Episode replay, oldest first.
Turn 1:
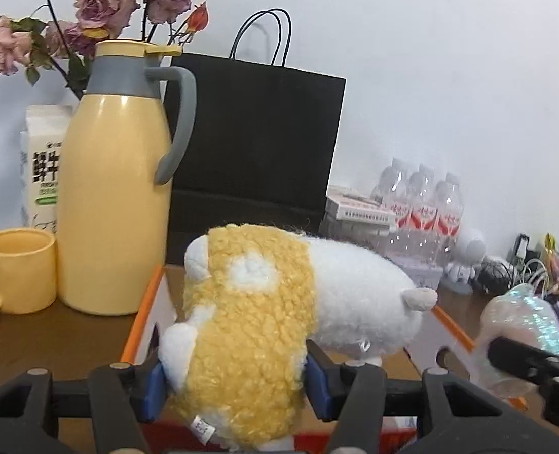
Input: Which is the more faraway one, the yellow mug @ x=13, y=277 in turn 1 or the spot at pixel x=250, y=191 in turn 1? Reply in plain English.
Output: Between the yellow mug @ x=13, y=277 in turn 1 and the spot at pixel x=250, y=191 in turn 1, the object deeper in the scene is the spot at pixel x=250, y=191 in turn 1.
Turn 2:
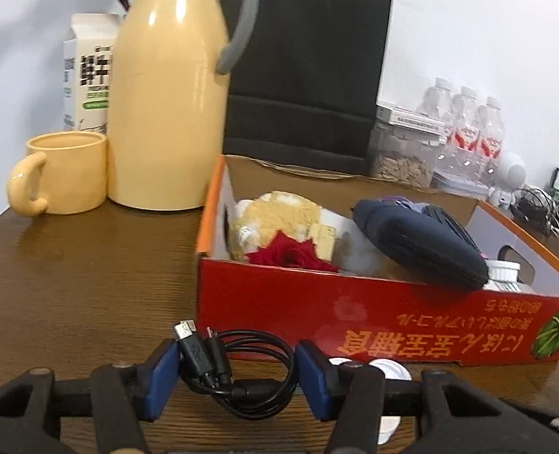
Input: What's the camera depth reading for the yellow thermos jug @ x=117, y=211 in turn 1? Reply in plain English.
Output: In camera coordinates, the yellow thermos jug @ x=117, y=211 in turn 1 has a depth of 376mm.
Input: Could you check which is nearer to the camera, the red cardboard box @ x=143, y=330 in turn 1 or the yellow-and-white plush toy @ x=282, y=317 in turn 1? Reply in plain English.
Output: Of the red cardboard box @ x=143, y=330 in turn 1 and the yellow-and-white plush toy @ x=282, y=317 in turn 1, nearest the camera position is the yellow-and-white plush toy.
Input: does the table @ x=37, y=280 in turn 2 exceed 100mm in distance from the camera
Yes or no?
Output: yes
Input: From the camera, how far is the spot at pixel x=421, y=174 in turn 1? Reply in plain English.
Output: The spot at pixel x=421, y=174 in turn 1 appears at a camera distance of 691mm.
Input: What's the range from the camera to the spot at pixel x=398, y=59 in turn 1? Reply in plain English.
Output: The distance between the lens and the spot at pixel x=398, y=59 in turn 1 is 639mm.
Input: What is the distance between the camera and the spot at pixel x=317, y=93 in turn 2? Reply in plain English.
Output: The camera sees the spot at pixel x=317, y=93 in turn 2 at a depth of 526mm.
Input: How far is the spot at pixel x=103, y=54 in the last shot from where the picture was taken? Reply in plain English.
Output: The estimated depth of the spot at pixel x=103, y=54 in the last shot from the camera is 410mm.
